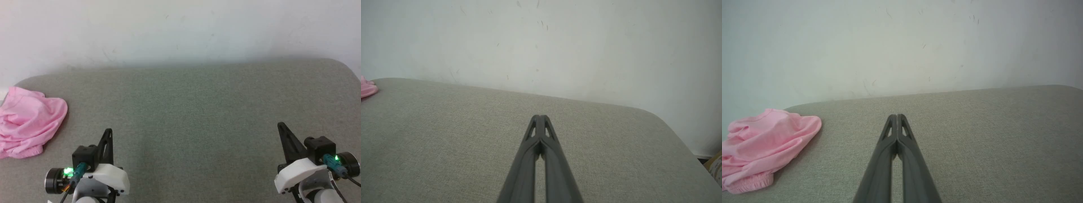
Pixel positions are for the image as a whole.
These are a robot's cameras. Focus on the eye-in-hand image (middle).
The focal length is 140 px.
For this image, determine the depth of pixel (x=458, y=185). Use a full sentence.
Measured from the camera, pixel (x=458, y=185) is 208 millimetres away.
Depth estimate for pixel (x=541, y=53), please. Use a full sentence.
The image puts pixel (x=541, y=53) at a depth of 516 millimetres.
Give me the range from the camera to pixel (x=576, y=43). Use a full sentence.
The z-distance from the camera to pixel (x=576, y=43) is 478 millimetres.
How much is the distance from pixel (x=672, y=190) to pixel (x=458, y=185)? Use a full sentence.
Pixel (x=458, y=185) lies at a distance from pixel (x=672, y=190) of about 352 millimetres.
